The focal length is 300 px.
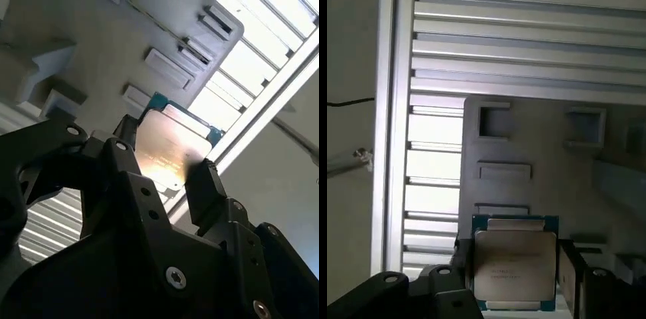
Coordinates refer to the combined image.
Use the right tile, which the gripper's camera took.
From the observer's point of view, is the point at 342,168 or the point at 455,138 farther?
the point at 342,168

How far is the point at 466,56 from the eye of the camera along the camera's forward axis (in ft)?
1.078

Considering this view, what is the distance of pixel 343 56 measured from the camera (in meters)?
1.148

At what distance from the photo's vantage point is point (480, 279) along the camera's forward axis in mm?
158

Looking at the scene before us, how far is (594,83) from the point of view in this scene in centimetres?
32.8

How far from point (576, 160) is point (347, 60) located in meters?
1.099

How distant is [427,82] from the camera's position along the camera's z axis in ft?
1.084

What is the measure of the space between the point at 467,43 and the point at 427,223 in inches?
8.13

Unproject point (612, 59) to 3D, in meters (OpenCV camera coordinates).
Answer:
(0.137, -0.110, 0.325)

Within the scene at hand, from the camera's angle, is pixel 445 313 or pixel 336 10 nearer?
pixel 445 313

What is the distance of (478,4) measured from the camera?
322 mm

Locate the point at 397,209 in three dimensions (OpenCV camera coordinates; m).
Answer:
(-0.101, 0.057, 0.345)

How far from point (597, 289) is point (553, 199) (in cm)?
23.4

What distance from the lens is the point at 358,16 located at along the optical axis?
1.133 meters

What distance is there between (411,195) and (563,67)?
8.70 inches

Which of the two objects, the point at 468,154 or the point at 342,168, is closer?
the point at 468,154

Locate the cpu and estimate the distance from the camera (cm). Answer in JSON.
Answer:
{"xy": [515, 264], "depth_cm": 15.7}

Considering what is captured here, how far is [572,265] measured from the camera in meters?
0.129
